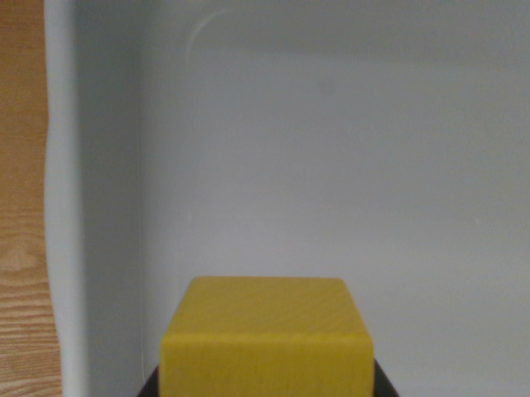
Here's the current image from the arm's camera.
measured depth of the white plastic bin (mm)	406
